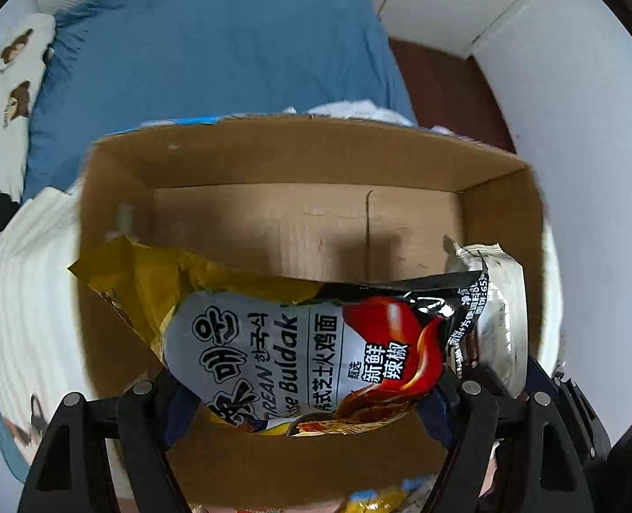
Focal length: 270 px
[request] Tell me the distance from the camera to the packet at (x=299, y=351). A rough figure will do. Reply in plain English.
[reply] It's about 7cm away.
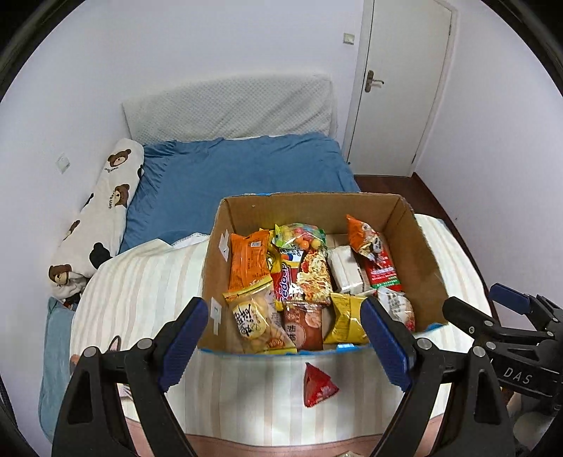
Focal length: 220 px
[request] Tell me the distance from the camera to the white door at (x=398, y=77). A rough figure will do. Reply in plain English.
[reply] It's about 119cm away.
